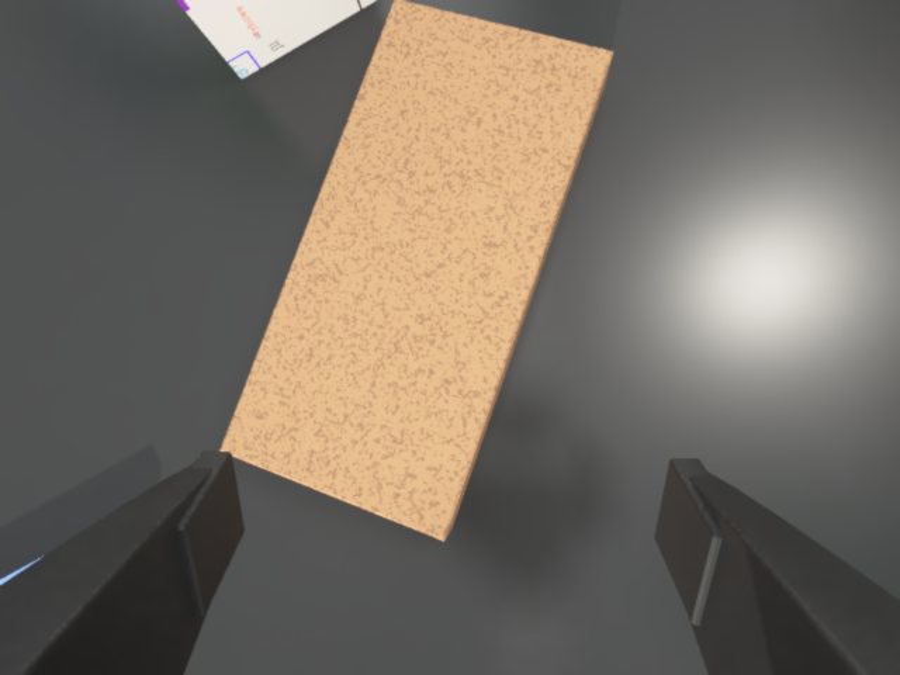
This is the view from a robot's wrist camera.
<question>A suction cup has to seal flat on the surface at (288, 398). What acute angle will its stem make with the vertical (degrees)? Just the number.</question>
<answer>0</answer>
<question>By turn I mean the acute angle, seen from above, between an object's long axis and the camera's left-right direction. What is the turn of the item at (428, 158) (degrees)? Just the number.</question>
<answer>70</answer>
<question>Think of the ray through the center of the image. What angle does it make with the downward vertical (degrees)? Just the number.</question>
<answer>11</answer>
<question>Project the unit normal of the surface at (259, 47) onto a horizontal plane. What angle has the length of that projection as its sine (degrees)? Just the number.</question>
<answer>90</answer>
